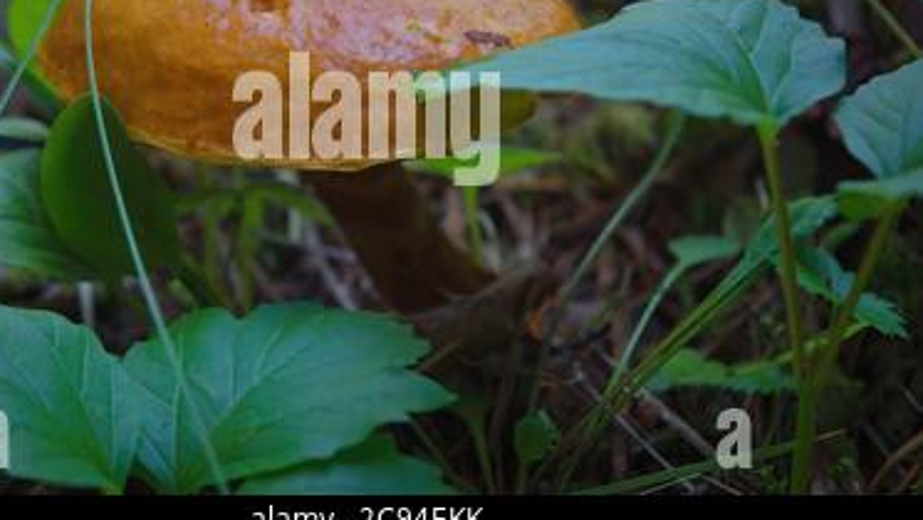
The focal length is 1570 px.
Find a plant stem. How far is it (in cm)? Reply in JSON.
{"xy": [790, 313], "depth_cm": 22.3}
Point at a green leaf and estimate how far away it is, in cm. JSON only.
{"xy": [689, 58], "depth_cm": 21.9}
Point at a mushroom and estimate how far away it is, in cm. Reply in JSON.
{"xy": [283, 13], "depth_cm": 24.4}
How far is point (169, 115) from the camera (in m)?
0.245
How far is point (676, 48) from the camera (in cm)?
22.0
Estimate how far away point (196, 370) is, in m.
0.232
